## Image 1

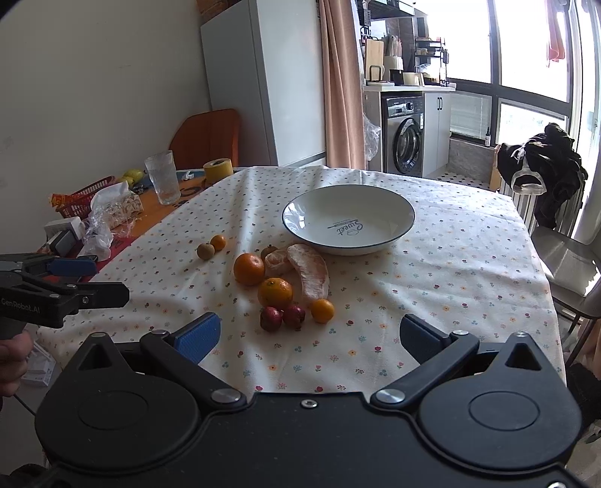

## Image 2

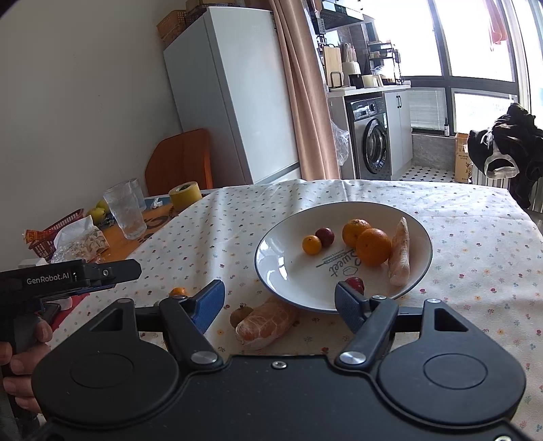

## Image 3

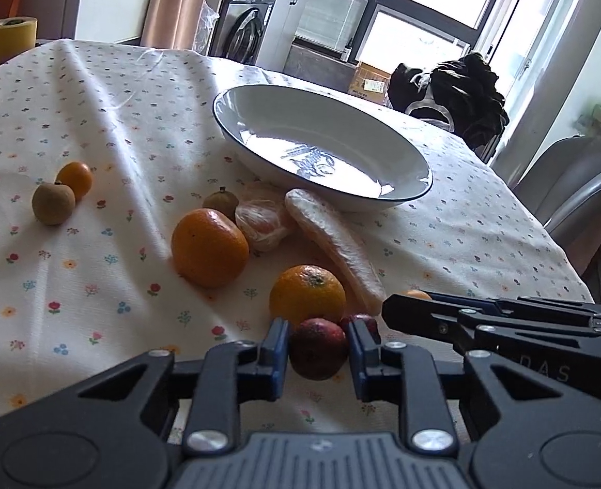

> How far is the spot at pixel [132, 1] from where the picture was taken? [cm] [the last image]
Roughly 91.6 centimeters from the viewpoint.
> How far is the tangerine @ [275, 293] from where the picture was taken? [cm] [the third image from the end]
It's roughly 30.7 centimeters from the lens.
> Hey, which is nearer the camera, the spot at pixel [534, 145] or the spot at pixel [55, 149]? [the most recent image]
The spot at pixel [55, 149] is the nearer one.
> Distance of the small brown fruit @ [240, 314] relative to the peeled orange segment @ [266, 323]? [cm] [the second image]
approx 3.6 centimeters
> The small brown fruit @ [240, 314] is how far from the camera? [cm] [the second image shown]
I'd estimate 24.3 centimeters.
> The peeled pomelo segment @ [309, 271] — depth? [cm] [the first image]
Estimated at 33.5 centimeters.
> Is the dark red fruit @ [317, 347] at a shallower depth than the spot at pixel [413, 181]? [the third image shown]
Yep.
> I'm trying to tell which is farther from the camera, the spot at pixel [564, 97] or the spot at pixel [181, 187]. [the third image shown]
The spot at pixel [564, 97], I'd say.
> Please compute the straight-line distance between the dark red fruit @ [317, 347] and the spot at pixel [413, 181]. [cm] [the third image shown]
I get 25.1 centimeters.
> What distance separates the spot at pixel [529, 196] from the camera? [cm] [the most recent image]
Looks like 119.3 centimeters.
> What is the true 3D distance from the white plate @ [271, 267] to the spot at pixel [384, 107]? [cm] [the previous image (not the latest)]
206.7 centimeters or so.
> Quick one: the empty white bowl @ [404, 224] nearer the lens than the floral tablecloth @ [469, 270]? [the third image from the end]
Nope.
